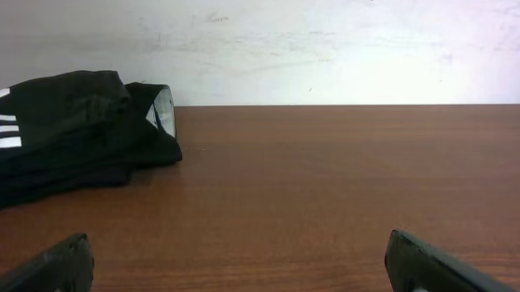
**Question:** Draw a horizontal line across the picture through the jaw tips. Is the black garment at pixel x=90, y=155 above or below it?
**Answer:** The black garment at pixel x=90, y=155 appears above the jaw tips in the picture.

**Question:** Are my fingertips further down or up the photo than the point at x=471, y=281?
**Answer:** In the photo, the fingertips appear further up.

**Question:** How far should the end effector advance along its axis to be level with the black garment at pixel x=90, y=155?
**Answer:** 25.4cm forward.

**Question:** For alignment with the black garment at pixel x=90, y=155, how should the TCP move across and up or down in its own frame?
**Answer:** The gripper should go 18.8cm to the left and 10.7cm down.

